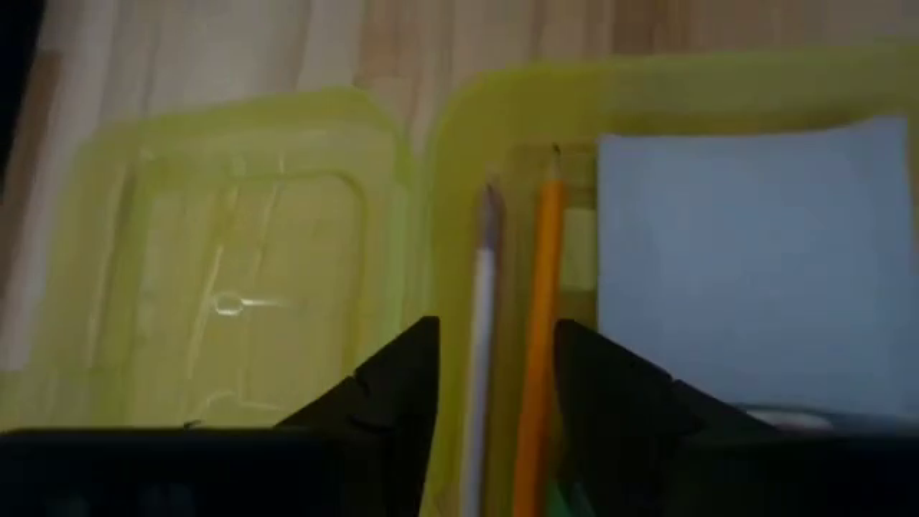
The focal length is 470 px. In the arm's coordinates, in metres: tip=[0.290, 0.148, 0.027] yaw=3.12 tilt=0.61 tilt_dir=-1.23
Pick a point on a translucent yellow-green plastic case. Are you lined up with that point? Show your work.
Translucent yellow-green plastic case: pixel (488, 129)
Spot straight below the gripper: (521, 348)
Offset right in the picture ~ -0.010 m
Offset up in the picture ~ 0.072 m
Picture right, in the arm's axes = (cos(yaw), sin(yaw)) = (cos(3.12), sin(3.12)) = (-1.000, 0.022)
Picture up, in the arm's axes = (-sin(yaw), cos(yaw)) = (-0.022, -1.000)
Move = offset right * picture right + offset up * picture up = -0.010 * (-1.000, 0.022) + 0.072 * (-0.022, -1.000) = (0.008, -0.072) m
Target = tip + move = (0.290, 0.148) + (0.008, -0.072) = (0.298, 0.076) m
Distance to move = sqrt(0.008**2 + (-0.072)**2) = 0.072 m
Lined up (within 0.02 m)? 0.072 >= 0.02, so no
